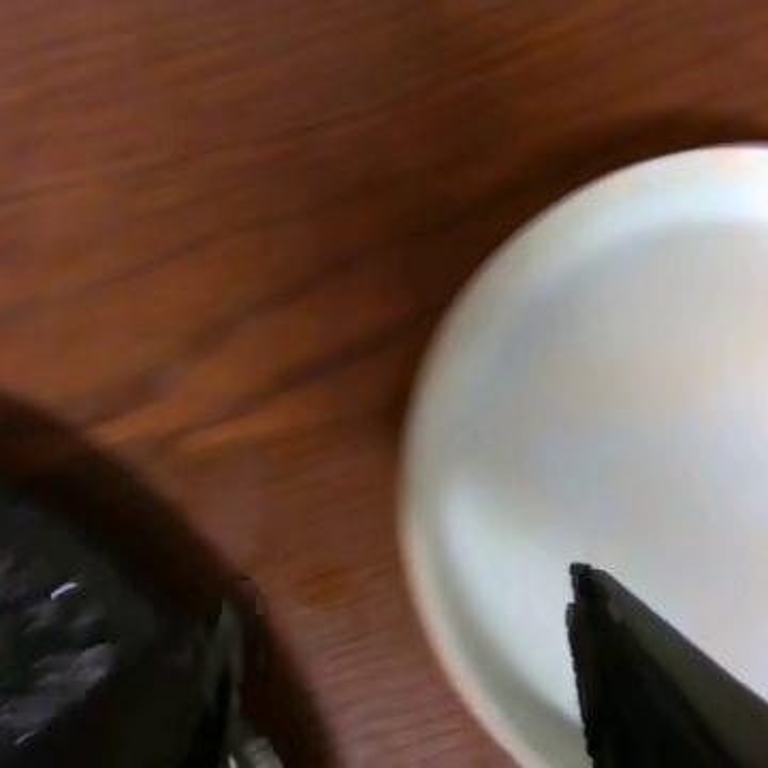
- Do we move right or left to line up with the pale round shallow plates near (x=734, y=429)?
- right
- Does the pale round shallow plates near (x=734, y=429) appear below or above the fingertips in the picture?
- above
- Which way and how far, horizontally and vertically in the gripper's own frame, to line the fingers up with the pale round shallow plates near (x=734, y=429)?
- 10.3 cm to the right and 2.8 cm down
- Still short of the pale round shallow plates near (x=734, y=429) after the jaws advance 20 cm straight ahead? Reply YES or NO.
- NO
